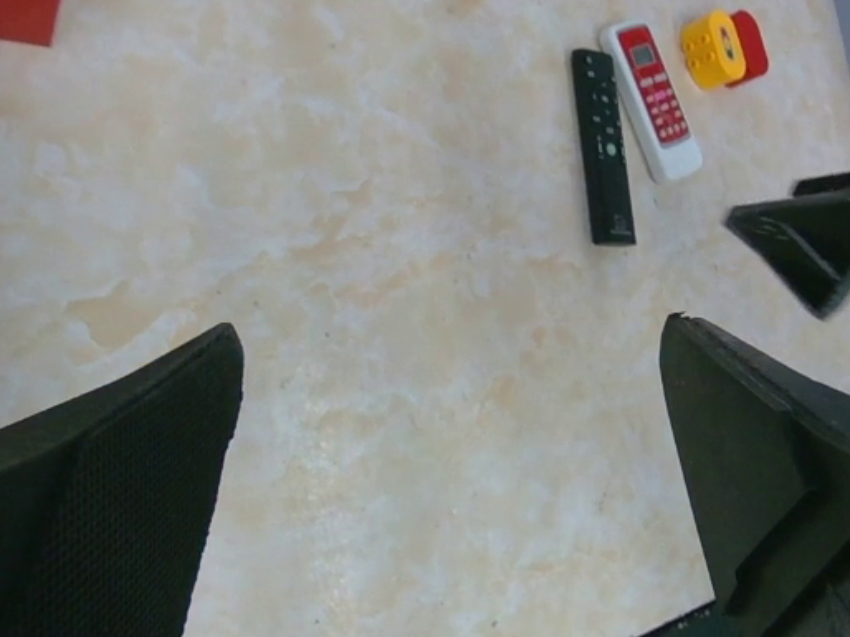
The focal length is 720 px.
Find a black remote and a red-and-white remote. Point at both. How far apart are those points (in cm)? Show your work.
Black remote: at (592, 65), depth ≈ 54.9 cm
Red-and-white remote: at (667, 139), depth ≈ 57.5 cm
Gap in the image plane ≈ 8.4 cm
Depth gap = 57.5 − 54.9 = 2.6 cm
Straight-line distance = √(gap in the image plane² + depth gap²) = √(8.4² + 2.6²) = 8.8 cm
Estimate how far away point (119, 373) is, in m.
0.336
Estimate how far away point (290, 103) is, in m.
0.414
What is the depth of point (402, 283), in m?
0.432
